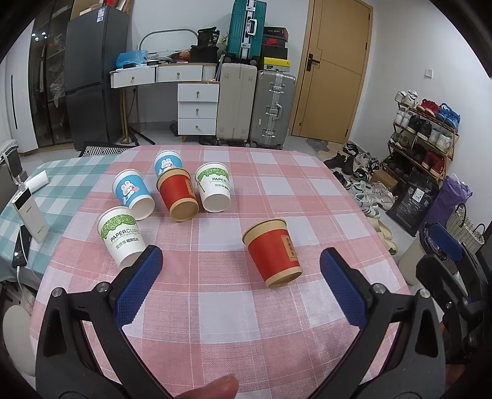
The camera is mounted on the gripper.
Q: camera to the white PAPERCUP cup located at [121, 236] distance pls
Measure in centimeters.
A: The depth is 22.6cm.
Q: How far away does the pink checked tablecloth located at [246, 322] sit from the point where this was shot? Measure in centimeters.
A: Looks like 21.2cm.
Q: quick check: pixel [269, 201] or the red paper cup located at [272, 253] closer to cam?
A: The red paper cup located at [272, 253] is the nearer one.
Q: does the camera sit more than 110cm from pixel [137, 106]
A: yes
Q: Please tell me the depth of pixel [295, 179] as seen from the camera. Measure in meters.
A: 0.518m or so.
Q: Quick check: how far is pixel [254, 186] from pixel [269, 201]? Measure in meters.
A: 0.059m or so.
